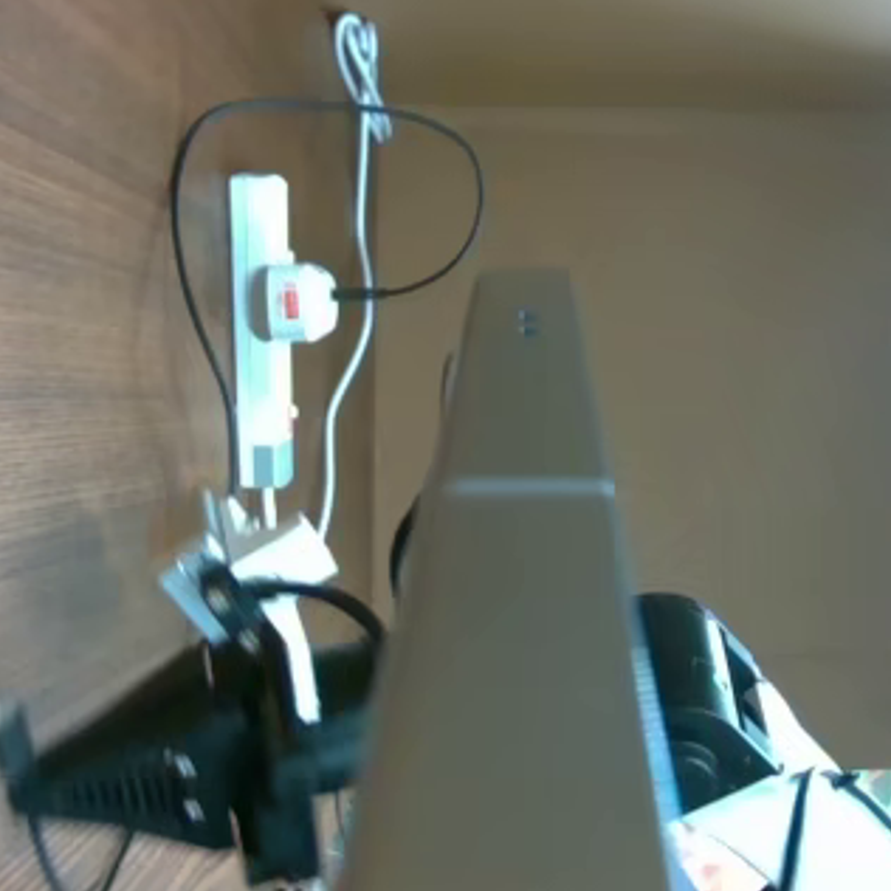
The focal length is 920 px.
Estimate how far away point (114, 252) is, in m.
0.42
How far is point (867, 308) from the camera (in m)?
1.02
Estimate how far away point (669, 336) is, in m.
1.02
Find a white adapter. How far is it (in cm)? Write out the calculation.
Location: (283, 303)
Opposite edges: (281, 177), (288, 482)
Size in pixels = sqrt((288 - 281)^2 + (482 - 177)^2) = 305 px
Actual size ≈ 20.1 cm
Distance from the camera = focal length * actual size / size in pixels = 920 * 20.1 / 305 = 60.6 cm
